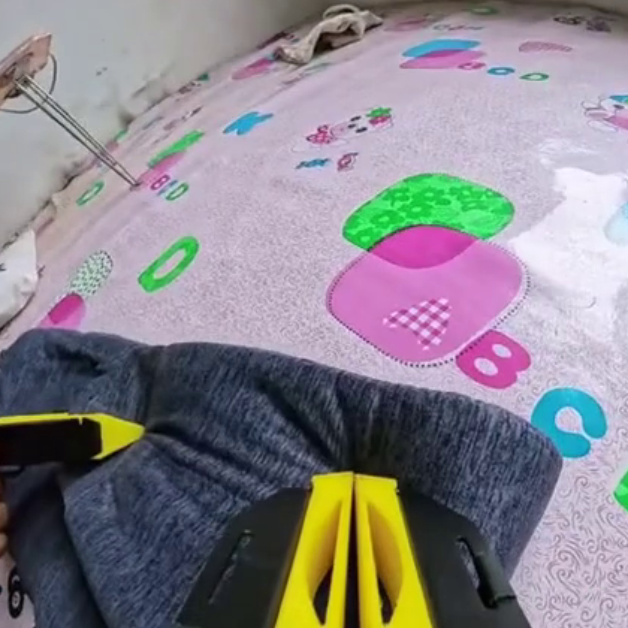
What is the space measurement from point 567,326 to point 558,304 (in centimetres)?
2.7

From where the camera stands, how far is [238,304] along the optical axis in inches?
20.33

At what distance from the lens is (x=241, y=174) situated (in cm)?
80.8

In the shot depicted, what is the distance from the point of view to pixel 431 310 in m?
0.389

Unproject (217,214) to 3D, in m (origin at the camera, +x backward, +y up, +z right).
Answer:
(-0.722, 0.174, -0.161)

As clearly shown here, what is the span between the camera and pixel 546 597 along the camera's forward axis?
0.189 m

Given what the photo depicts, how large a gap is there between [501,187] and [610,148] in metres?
0.190

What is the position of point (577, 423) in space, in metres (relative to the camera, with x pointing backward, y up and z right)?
(-0.261, -0.067, 0.193)

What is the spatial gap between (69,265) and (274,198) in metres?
0.583

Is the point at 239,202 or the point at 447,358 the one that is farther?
the point at 239,202

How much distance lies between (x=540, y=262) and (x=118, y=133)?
2001 millimetres

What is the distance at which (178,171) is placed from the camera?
3.311 ft

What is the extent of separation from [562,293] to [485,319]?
7.9cm

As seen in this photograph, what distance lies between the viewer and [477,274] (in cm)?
40.1

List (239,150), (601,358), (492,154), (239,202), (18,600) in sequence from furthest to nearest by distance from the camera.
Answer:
(239,150), (239,202), (492,154), (18,600), (601,358)

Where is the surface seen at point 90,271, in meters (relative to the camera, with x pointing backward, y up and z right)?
(-0.843, 0.117, -0.462)

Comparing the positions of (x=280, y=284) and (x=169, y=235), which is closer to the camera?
(x=280, y=284)

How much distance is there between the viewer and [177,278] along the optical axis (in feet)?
2.067

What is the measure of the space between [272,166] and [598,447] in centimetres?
68.9

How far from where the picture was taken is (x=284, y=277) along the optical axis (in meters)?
0.512

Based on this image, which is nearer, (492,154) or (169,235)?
(492,154)

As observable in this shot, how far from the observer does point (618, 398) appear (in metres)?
0.262

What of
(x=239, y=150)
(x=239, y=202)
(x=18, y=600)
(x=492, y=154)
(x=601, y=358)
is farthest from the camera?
(x=239, y=150)
